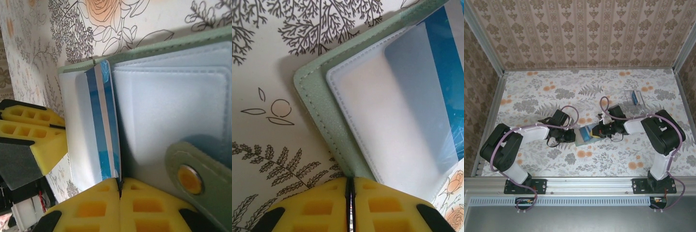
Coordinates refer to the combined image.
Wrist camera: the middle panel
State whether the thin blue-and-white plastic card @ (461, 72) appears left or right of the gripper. Right
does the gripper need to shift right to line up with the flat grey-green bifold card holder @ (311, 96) No
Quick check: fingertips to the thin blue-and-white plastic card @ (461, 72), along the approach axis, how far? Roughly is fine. Around 4 centimeters
